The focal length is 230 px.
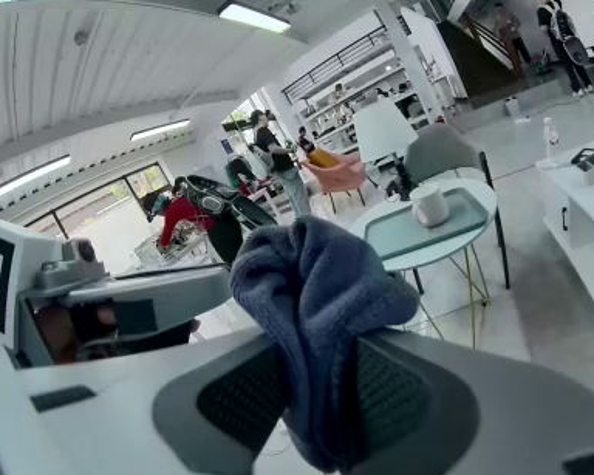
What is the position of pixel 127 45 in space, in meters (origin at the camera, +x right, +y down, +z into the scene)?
(-1.753, -1.839, 1.603)

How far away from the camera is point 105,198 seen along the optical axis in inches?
154.62

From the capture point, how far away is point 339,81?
3502 millimetres

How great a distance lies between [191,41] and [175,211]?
2114 mm

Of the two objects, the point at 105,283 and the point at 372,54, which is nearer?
the point at 105,283

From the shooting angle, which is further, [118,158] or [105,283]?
[118,158]

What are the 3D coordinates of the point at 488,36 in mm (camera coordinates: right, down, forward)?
(4035, -4167, 2907)

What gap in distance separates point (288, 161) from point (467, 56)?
4.668m

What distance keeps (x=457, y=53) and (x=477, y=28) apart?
2.679ft

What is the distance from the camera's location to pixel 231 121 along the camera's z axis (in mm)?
4686

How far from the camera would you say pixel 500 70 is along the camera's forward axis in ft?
10.129

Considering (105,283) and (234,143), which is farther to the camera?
(234,143)

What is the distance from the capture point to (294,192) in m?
2.902

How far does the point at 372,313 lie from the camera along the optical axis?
9.6cm

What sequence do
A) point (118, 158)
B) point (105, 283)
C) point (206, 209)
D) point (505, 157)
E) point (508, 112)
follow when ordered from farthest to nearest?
point (118, 158) > point (508, 112) > point (505, 157) > point (206, 209) > point (105, 283)

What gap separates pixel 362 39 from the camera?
3.337 metres

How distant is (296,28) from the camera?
2844 millimetres

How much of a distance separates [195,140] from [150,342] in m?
5.907

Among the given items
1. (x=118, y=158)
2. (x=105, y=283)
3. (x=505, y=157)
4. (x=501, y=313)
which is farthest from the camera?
(x=118, y=158)

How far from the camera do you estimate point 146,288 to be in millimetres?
122

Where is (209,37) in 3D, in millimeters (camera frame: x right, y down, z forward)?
(-1131, -2402, 2186)

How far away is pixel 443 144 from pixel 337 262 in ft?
4.260

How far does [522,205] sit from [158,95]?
4.543 meters
